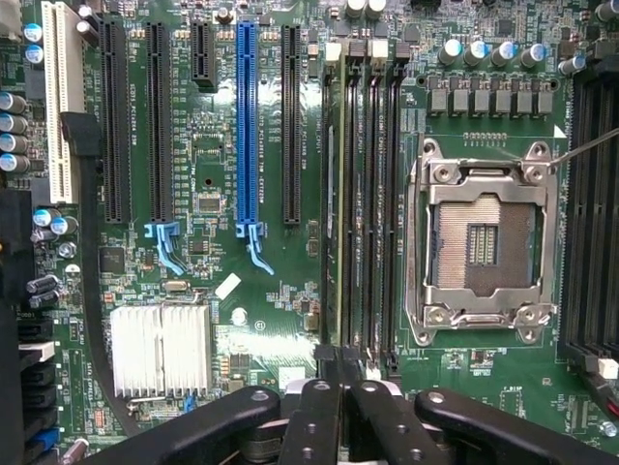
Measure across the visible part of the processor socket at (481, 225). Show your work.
Real size ≈ 8.4 cm
Opposite edges: (480, 328), (482, 159)
Apparent size = √((482 − 480)² + (328 − 159)²) = 169 px
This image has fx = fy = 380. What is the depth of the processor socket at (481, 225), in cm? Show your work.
Depth = focal length × real size ÷ apparent size = 380 × 8.4 ÷ 169 = 18.9 cm
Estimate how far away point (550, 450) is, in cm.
7.7
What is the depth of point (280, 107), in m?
0.182
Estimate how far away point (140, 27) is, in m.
0.177
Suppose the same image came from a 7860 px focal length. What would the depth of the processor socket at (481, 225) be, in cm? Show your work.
Depth = focal length × real size ÷ apparent size = 7860 × 8.4 ÷ 169 = 390.7 cm
